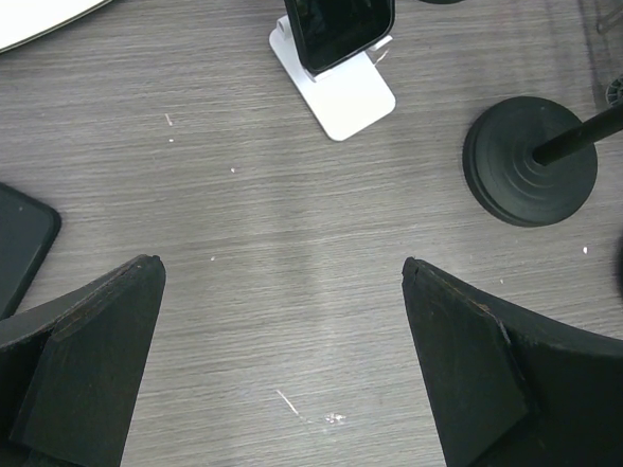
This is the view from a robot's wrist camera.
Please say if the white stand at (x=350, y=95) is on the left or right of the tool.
Right
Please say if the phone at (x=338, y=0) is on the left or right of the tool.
Right
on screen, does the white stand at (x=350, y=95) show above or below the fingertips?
Above
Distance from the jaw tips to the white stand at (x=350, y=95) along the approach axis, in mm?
214 millimeters
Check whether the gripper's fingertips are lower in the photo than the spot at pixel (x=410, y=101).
Yes
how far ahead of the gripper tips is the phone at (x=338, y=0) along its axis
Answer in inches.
7 inches
